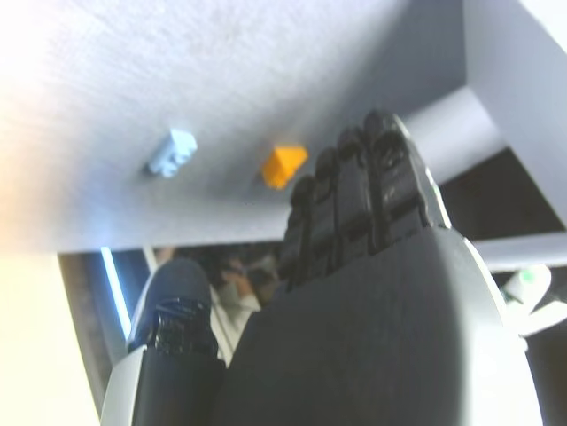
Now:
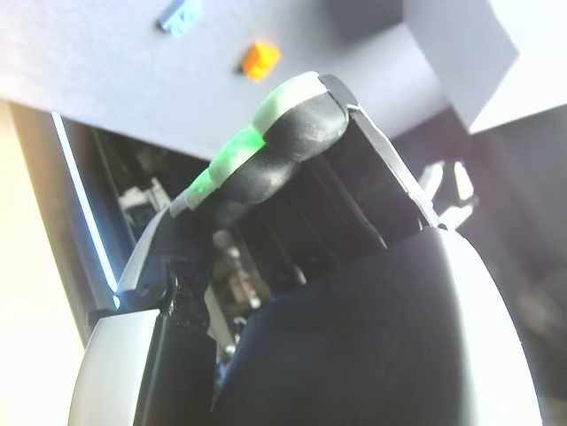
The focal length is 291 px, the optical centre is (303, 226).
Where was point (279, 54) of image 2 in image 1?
[306, 153]
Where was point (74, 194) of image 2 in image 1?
[108, 284]
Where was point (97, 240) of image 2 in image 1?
[131, 331]
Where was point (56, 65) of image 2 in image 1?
[36, 225]
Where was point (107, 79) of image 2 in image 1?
[103, 220]
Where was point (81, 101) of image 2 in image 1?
[79, 241]
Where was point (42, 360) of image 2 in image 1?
out of view
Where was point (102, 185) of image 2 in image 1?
[137, 265]
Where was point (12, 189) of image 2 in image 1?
[44, 293]
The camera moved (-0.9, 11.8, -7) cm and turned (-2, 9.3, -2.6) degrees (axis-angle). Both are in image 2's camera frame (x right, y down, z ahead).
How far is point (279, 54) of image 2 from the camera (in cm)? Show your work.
Match in image 1: (306, 153)
Lens distortion: small
With the camera's turn undone = (306, 153) rotated by (2, -9.3, 2.6) degrees = (262, 140)
Disparity in y = 140 - 54 = 86 px
Pixels from centre = 140 - 226 = -86 px
Depth = (focal length * move down - pixels from centre * move ahead) / disparity = (291 * 11.8 - (-86) * (-7)) / 86 = (3433.8 - 602) / 86 = 2831.8 / 86 = 32.9 cm
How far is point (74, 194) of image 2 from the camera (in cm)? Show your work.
Match in image 1: (108, 284)
Lens distortion: small
With the camera's turn undone = (108, 284) rotated by (2, -9.3, 2.6) degrees = (29, 270)
Disparity in y = 270 - 194 = 76 px
Pixels from centre = 270 - 226 = 44 px
Depth = (focal length * move down - pixels from centre * move ahead) / disparity = (291 * 11.8 - 44 * (-7)) / 76 = (3433.8 - (-308)) / 76 = 3741.8 / 76 = 49.2 cm
